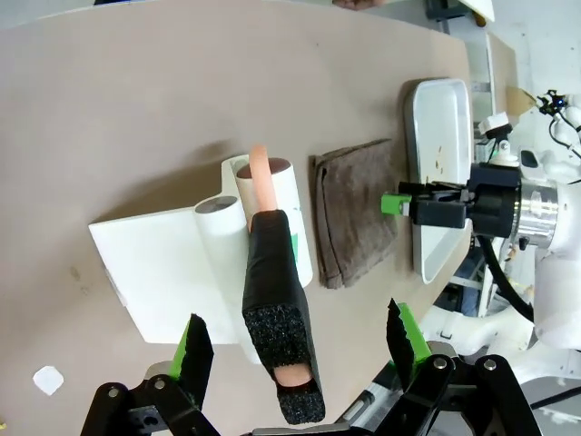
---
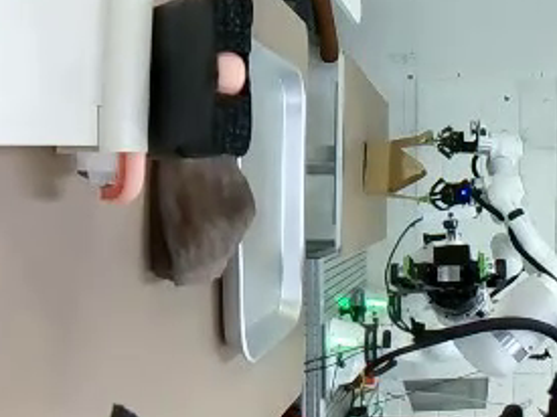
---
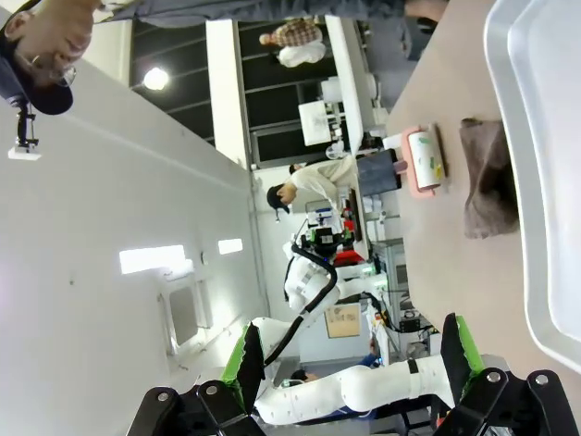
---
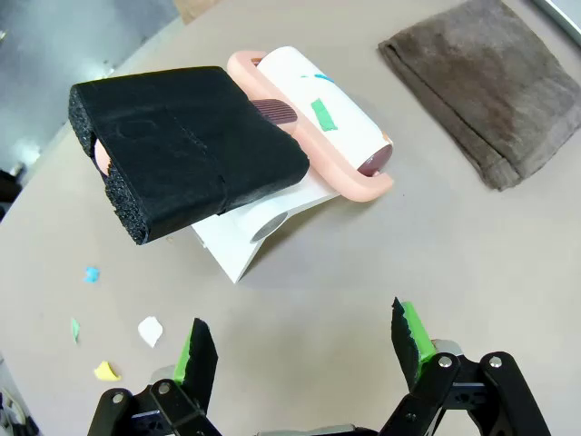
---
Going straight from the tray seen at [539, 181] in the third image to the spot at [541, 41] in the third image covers 144mm.
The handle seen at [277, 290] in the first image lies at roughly 117mm from the camera.
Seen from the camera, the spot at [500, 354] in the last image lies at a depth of 89mm.
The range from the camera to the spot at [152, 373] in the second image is 611mm.
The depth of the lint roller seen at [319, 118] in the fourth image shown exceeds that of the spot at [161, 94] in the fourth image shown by 55mm.
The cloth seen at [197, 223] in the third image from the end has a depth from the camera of 629mm.
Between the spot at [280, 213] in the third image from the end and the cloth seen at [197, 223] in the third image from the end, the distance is 408mm.
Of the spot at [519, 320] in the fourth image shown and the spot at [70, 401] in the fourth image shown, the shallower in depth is the spot at [519, 320] in the fourth image shown.
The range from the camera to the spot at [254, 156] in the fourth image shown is 132mm.
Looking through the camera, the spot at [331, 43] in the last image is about 257mm away.
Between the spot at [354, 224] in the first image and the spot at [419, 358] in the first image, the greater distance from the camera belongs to the spot at [354, 224] in the first image.
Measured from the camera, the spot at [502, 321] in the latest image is 217mm away.
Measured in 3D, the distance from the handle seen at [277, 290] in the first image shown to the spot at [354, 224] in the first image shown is 288mm.
